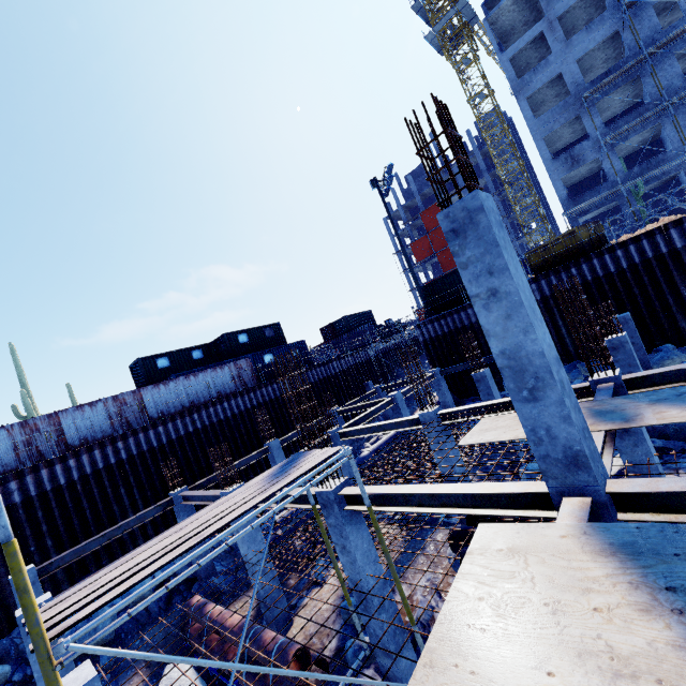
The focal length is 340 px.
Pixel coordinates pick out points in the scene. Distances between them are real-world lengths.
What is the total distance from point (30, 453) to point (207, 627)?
1291 centimetres

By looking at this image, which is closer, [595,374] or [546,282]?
[595,374]

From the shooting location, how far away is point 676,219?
1556 centimetres

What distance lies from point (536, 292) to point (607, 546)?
18910 millimetres

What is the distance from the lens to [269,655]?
869 cm

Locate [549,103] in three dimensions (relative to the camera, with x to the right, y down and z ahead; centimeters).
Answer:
(2077, -2412, 3453)

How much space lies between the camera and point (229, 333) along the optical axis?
29.2 meters

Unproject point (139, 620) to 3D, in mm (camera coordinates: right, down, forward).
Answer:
(-7578, 10337, 12797)

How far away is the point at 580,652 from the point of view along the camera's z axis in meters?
2.57

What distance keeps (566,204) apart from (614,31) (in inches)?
492

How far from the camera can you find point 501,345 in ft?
15.1

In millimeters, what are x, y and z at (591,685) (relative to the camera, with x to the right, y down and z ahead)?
(1693, 2336, 2340)

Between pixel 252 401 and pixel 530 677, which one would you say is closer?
pixel 530 677

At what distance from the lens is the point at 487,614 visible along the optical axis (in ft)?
10.4

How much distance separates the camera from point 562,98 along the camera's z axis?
34.4 metres

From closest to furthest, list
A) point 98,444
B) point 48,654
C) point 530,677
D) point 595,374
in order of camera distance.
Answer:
point 530,677 < point 48,654 < point 595,374 < point 98,444

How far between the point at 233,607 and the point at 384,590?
29.3 ft

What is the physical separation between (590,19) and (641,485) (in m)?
45.0

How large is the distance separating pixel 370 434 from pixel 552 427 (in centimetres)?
962

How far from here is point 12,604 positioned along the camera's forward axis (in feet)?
44.1

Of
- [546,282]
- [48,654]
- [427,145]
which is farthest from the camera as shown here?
[546,282]

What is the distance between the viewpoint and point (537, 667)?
2578mm

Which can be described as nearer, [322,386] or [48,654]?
[48,654]
